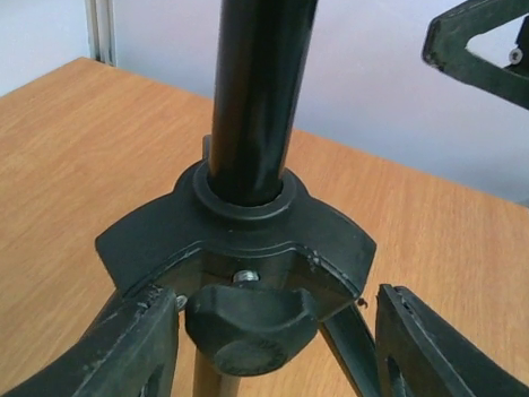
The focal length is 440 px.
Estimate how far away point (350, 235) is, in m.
0.114
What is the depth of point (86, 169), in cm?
50.5
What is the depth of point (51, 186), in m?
0.476
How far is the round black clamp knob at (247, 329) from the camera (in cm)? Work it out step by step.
Actual size ≈ 2.7 cm
Edge pixels: (187, 329), (317, 329)
Size in pixels = 317 - 187 = 130 px
Distance from the camera = focal length × actual size / size in pixels = 440 × 2.7 / 130 = 9.1 cm
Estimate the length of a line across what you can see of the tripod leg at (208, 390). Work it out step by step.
Actual size ≈ 1.8 cm
Edge pixels: (194, 390), (236, 392)
Size in pixels = √((236 - 194)² + (392 - 390)²) = 42 px
